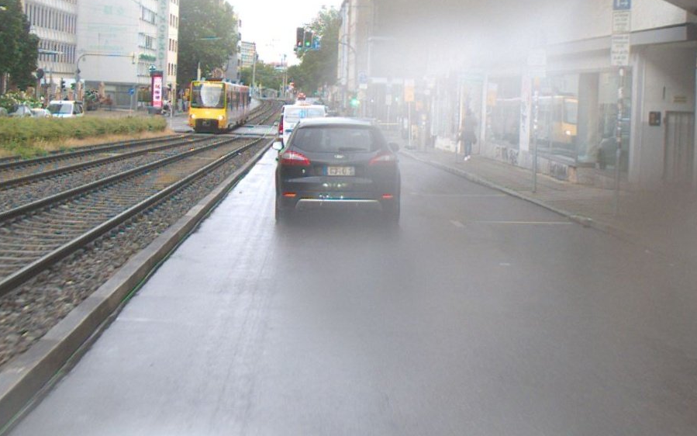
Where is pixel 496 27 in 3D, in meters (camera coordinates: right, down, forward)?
(5.12, -6.25, 42.90)

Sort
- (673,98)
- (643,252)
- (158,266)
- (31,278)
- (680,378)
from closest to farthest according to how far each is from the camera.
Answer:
(680,378), (31,278), (158,266), (643,252), (673,98)

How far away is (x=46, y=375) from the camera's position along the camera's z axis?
704 cm

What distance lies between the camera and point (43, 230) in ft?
54.6

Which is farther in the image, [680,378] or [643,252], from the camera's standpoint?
[643,252]

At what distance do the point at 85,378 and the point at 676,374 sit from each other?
11.5ft

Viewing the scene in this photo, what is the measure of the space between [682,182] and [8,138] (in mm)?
20195

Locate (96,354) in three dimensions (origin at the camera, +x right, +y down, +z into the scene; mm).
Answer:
(-1582, 809, 7946)

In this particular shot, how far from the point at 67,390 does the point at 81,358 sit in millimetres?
966

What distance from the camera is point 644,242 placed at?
15925 mm

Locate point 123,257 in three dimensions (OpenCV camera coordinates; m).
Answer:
(-2.31, 0.38, 12.93)

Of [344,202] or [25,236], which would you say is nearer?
[25,236]

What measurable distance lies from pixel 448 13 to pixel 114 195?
3629 centimetres

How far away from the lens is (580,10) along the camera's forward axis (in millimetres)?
28696

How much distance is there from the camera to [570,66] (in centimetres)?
3032

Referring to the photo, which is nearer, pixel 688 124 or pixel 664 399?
pixel 664 399

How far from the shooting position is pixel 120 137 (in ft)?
181

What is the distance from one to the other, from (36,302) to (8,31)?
59.5 m

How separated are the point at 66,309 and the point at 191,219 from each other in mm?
7648

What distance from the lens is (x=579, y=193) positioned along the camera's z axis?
24.7 meters

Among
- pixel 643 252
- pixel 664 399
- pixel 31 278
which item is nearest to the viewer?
pixel 664 399

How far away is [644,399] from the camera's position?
278 inches

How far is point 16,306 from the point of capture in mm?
9825
